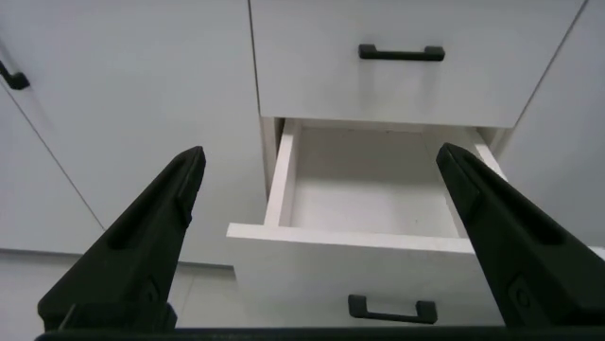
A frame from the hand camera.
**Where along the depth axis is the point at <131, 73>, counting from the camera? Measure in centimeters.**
Approximately 41.9 centimeters.

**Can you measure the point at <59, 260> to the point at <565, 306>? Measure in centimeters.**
It comes to 103.9 centimeters.

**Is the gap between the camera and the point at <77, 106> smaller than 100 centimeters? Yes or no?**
Yes

